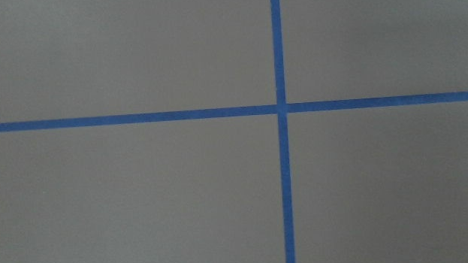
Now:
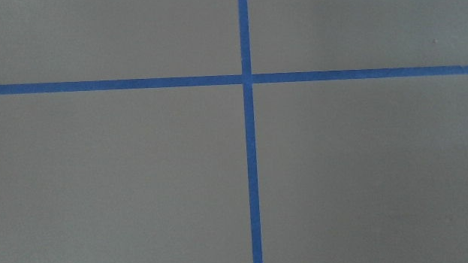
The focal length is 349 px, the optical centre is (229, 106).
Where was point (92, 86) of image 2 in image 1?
[132, 118]
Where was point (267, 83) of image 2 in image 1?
[302, 112]
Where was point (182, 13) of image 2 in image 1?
[217, 45]
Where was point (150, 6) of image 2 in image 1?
[186, 39]
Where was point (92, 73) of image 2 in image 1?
[132, 105]
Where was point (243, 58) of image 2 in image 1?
[277, 88]
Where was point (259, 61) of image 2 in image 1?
[294, 90]
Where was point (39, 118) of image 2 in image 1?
[85, 149]
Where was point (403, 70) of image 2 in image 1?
[445, 96]
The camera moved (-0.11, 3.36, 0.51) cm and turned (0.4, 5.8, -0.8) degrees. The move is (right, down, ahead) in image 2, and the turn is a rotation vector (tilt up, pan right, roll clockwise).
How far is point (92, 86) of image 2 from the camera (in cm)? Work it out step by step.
Same point in image 1: (132, 118)
Lens distortion: small
With the camera's turn undone = (132, 118) rotated by (-0.4, -5.8, 0.8) degrees = (92, 119)
Parallax in y = 119 - 86 = 33 px
Pixels from centre = 119 - 106 = 13 px
Depth = (focal length * move down - pixels from centre * move ahead) / parallax = (349 * 3.36 - 13 * 0.51) / 33 = (1172.64 - 6.63) / 33 = 1166.01 / 33 = 35.3 cm
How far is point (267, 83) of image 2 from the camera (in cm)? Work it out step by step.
Same point in image 1: (302, 112)
Lens distortion: small
With the camera's turn undone = (302, 112) rotated by (-0.4, -5.8, 0.8) degrees = (266, 115)
Parallax in y = 115 - 83 = 32 px
Pixels from centre = 115 - 106 = 9 px
Depth = (focal length * move down - pixels from centre * move ahead) / parallax = (349 * 3.36 - 9 * 0.51) / 32 = (1172.64 - 4.59) / 32 = 1168.05 / 32 = 36.5 cm
